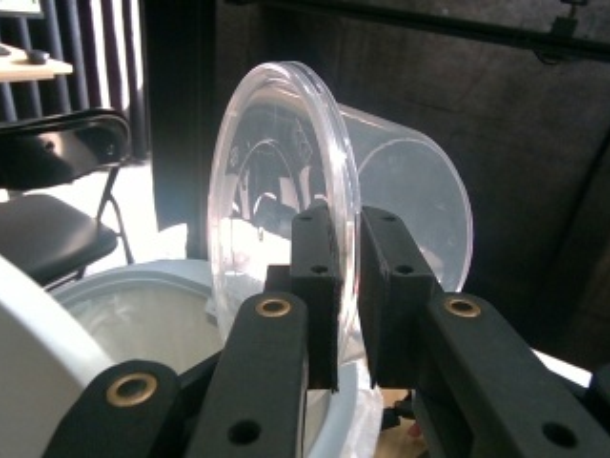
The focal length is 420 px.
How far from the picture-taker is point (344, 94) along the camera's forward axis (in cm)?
126.4

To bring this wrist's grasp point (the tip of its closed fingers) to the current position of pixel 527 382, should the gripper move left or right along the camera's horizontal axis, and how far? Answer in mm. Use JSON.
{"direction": "right", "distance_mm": 20}

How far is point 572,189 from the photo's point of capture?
1062 mm

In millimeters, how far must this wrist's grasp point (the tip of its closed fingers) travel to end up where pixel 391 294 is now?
37

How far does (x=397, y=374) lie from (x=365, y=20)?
3.888 feet

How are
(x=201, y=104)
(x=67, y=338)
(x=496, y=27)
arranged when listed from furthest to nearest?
(x=201, y=104)
(x=496, y=27)
(x=67, y=338)

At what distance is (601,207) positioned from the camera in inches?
41.10

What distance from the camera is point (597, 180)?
1026 millimetres

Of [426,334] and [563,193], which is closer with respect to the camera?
[426,334]

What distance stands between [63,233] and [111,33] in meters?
1.477

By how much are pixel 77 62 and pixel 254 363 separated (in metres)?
2.372

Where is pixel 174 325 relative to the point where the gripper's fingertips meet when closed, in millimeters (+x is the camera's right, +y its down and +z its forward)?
(-105, 63, 188)

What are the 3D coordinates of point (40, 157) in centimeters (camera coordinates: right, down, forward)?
(-52.5, -14.2, 81.8)

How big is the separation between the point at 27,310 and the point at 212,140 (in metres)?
1.470

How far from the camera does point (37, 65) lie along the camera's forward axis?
126.7 cm

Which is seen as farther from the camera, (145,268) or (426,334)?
(145,268)

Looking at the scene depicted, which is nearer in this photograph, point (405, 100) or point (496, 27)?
point (496, 27)

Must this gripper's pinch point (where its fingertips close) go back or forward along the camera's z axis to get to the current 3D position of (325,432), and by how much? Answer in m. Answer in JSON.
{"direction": "forward", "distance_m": 0.070}

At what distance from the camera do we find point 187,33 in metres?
1.269

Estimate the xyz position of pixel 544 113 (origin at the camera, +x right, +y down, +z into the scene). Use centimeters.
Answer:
(60.3, -29.1, 103.7)

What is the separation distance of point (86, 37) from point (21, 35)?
0.963 ft

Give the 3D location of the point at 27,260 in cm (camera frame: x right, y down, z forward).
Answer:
(-63.1, 7.2, 93.5)

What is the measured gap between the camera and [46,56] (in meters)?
1.299

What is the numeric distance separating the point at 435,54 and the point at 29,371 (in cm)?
120.6

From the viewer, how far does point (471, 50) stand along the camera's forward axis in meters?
1.062

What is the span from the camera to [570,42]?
0.908m

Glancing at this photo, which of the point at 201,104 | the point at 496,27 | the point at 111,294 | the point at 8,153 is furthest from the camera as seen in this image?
the point at 201,104
